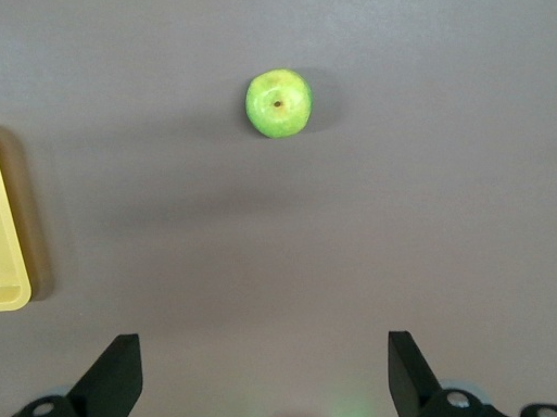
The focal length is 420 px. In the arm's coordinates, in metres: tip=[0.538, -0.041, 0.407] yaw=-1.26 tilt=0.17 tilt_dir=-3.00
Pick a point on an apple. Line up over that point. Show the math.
Apple: at (279, 96)
Going straight down, the gripper lands at: (289, 146)
Offset right in the picture ≈ -0.009 m
Offset up in the picture ≈ 0.071 m
Picture right, in the arm's axes = (cos(yaw), sin(yaw)) = (cos(-1.26), sin(-1.26)) = (0.306, -0.952)
Picture up, in the arm's axes = (-sin(yaw), cos(yaw)) = (0.952, 0.306)
Move = offset right * picture right + offset up * picture up = -0.009 * (0.306, -0.952) + 0.071 * (0.952, 0.306) = (0.065, 0.030) m
Target = tip + move = (0.538, -0.041) + (0.065, 0.030) = (0.603, -0.011) m
Distance to move = sqrt(0.065^2 + 0.030^2) = 0.072 m
Lined up before the move (within 0.02 m)? 0.072 >= 0.02, so no
